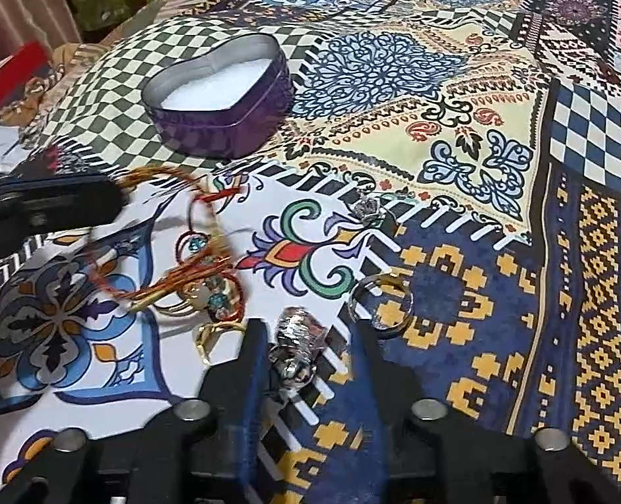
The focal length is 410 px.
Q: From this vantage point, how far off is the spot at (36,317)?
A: 14.1 centimetres
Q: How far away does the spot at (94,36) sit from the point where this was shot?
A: 147.3 centimetres
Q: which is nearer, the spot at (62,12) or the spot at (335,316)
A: the spot at (335,316)
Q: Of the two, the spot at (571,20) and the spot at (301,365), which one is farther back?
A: the spot at (571,20)
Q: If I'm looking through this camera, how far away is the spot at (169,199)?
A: 18.4 centimetres
